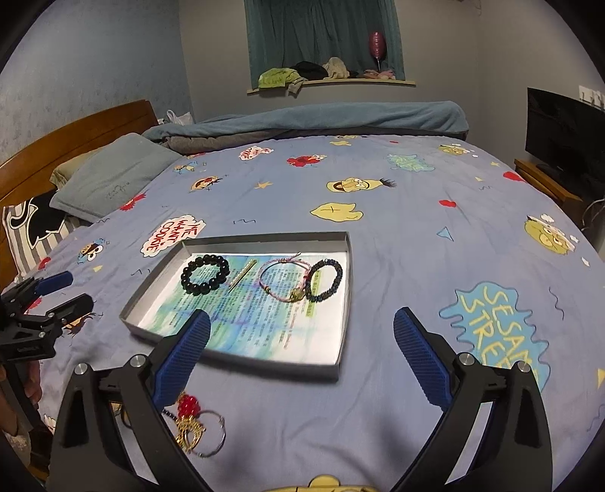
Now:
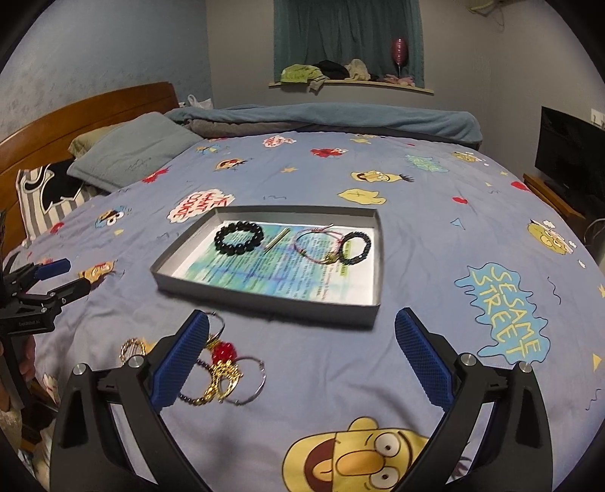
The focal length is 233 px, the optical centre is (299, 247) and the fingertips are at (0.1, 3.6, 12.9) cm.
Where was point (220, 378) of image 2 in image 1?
[185, 431]
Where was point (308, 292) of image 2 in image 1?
[270, 338]
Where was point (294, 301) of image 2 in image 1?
[250, 357]
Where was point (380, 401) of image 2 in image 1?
[342, 462]
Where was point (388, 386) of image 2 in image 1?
[350, 447]
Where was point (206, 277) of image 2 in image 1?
[172, 321]
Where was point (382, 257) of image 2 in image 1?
[351, 294]
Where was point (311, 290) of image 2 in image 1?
[273, 336]
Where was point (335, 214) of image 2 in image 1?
[302, 240]
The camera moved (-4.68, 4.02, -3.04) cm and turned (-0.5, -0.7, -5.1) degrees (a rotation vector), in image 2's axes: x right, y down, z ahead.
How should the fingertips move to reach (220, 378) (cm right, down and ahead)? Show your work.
In image 1: (185, 431)
Lens distortion: too large to triangulate
Estimated depth ≈ 18.1 cm
Right of the camera ≈ -7.3 cm
Down from the camera ≈ 12.0 cm
From the fingertips = (right, down, depth) - fingertips = (-7.3, 12.0, 18.1) - (0.1, 3.6, 12.9) = (-7.4, 8.4, 5.2) cm
Would closing now pinch that exact spot? no
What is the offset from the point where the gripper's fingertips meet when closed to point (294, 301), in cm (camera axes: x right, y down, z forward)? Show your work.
In image 1: (250, 357)
Lens distortion: too large to triangulate
Estimated depth ≈ 21.5 cm
Right of the camera = (x - centre x) × depth / focal length = (294 - 299) × 21.5 / 233 = -0.5 cm
Down from the camera = (y - centre y) × depth / focal length = (301 - 247) × 21.5 / 233 = 5.0 cm
From the fingertips = (right, down, depth) - fingertips = (-0.5, 5.0, 21.5) - (0.1, 3.6, 12.9) = (-0.6, 1.4, 8.6) cm
Would closing now pinch that exact spot? no
